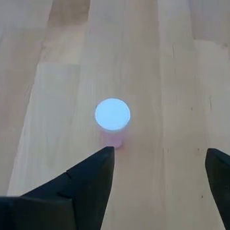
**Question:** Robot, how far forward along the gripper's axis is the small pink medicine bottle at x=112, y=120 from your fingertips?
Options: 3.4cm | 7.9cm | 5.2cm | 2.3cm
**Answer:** 5.2cm

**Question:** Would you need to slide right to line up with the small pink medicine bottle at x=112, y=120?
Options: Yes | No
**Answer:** No

